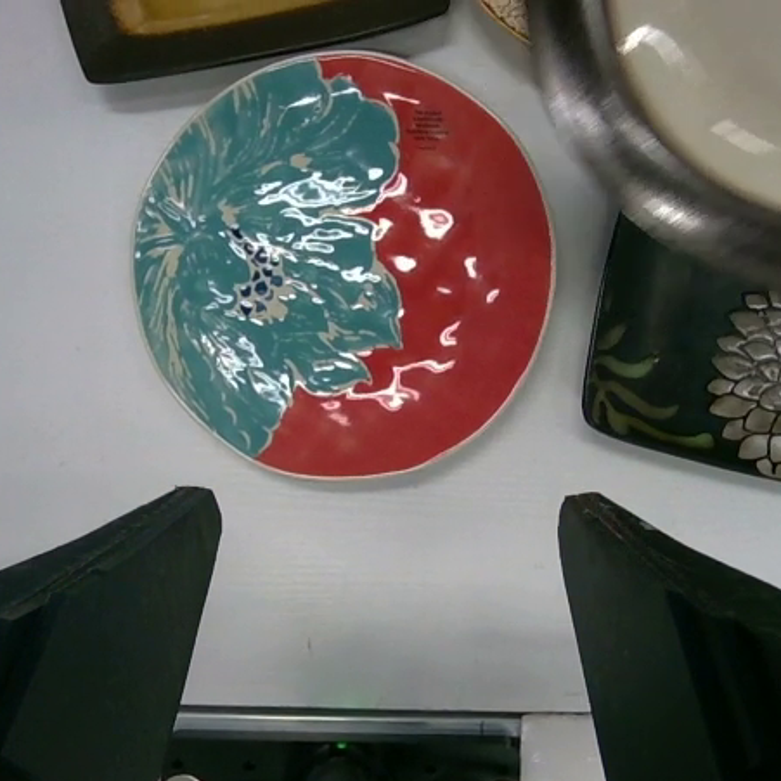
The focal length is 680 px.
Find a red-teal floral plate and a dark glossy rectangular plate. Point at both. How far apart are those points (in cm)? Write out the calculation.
Red-teal floral plate: pixel (342, 243), depth ≈ 35.2 cm
Dark glossy rectangular plate: pixel (719, 371), depth ≈ 35.1 cm
Gap in the image plane ≈ 20.8 cm
Depth gap = 35.2 - 35.1 = 0.1 cm
Straight-line distance = √(gap in the image plane² + depth gap²) = √(20.8² + 0.1²) = 20.8 cm
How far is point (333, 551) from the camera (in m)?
0.373
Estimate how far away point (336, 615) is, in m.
0.376
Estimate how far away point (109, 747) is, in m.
0.097
